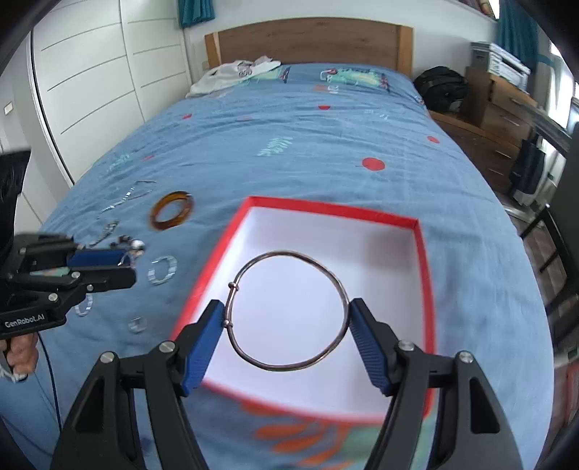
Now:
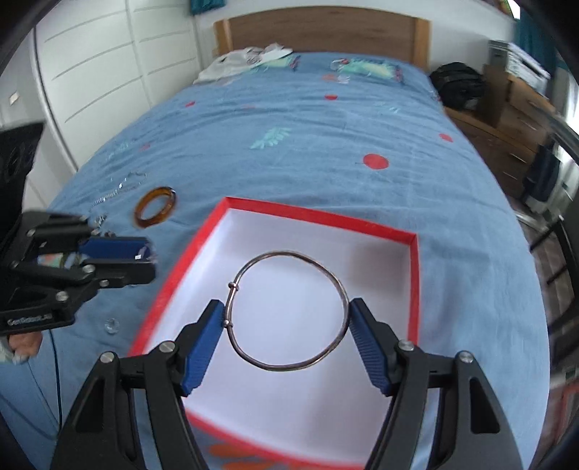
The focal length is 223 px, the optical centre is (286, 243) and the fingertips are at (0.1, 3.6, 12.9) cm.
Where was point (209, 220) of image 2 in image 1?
[235, 218]
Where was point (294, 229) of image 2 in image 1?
[312, 220]
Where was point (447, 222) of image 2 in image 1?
[441, 211]
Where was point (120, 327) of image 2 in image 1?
[147, 325]
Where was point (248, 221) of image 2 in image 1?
[271, 217]
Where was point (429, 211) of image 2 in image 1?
[424, 203]
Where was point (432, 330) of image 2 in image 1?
[441, 299]
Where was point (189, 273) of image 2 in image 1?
[221, 266]
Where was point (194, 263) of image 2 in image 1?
[225, 257]
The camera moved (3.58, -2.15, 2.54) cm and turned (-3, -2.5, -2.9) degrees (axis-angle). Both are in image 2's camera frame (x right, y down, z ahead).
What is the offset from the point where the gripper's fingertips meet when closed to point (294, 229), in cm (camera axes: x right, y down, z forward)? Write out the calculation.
Match in image 1: (312, 220)
Lens distortion: small
Corrected for the turn = (312, 220) rotated by (3, 2.5, 2.9) degrees = (324, 210)
Shift in x = 324 − 294 = 30 px
Pixels from centre = 324 − 286 = 38 px
Depth = (focal length × move right − pixels from centre × move ahead) / shift = (223 × 3.58 − 38 × 2.54) / 30 = (798.34 − 96.52) / 30 = 701.82 / 30 = 23.4 cm
Right of the camera = (x − centre x) × depth / focal length = (294 − 286) × 23.4 / 223 = 0.8 cm
Down from the camera = (y − centre y) × depth / focal length = (229 − 243) × 23.4 / 223 = -1.5 cm
Offset = (right, down, depth) − fingertips = (0.8, -1.5, 23.4) − (0.1, 3.6, 12.9) = (0.7, -5.1, 10.5) cm
Would the fingertips close on that exact spot? no
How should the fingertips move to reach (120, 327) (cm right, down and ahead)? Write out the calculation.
Match in image 1: (147, 325)
Lens distortion: too large to triangulate
Depth ≈ 18.0 cm
Right of the camera ≈ -18.1 cm
Down from the camera ≈ 9.2 cm
Offset = (right, down, depth) − fingertips = (-18.1, 9.2, 18.0) − (0.1, 3.6, 12.9) = (-18.2, 5.6, 5.1) cm
Would the fingertips close on that exact spot? no
